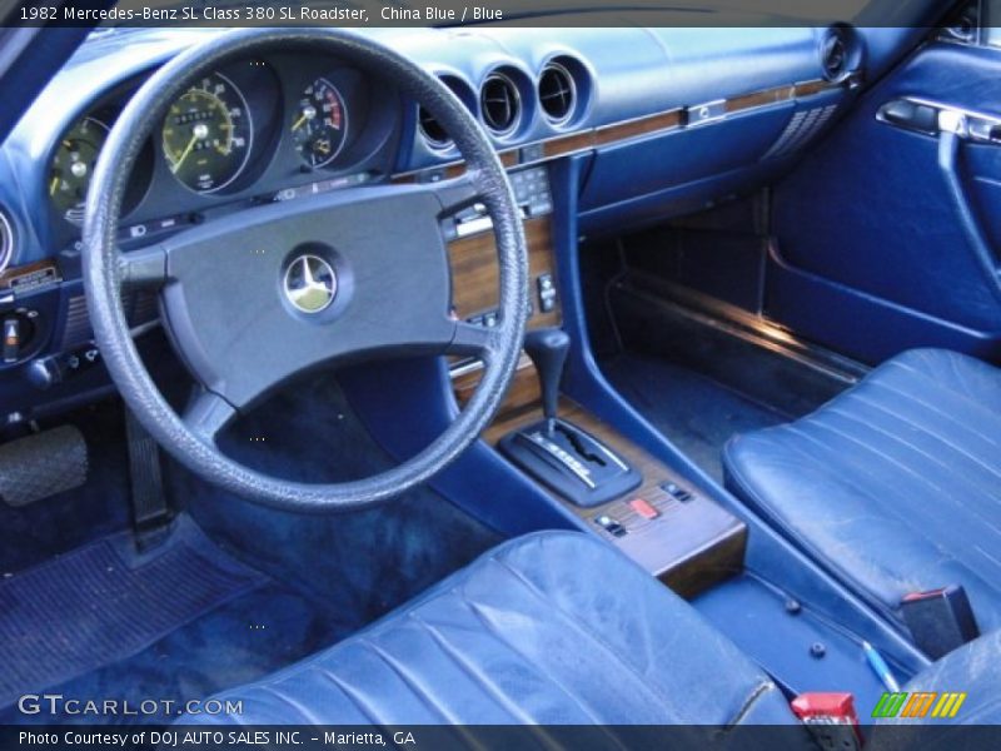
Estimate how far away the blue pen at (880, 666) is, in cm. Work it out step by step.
Opposite edges: (862, 642), (897, 692)
True size across the line of sight: about 8.7 cm
Size in pixels = sqrt((897 - 862)^2 + (692 - 642)^2) = 61 px
Focal length: about 1230 px
Distance from the camera = focal length * true size / size in pixels = 1230 * 8.7 / 61 = 175.4 cm
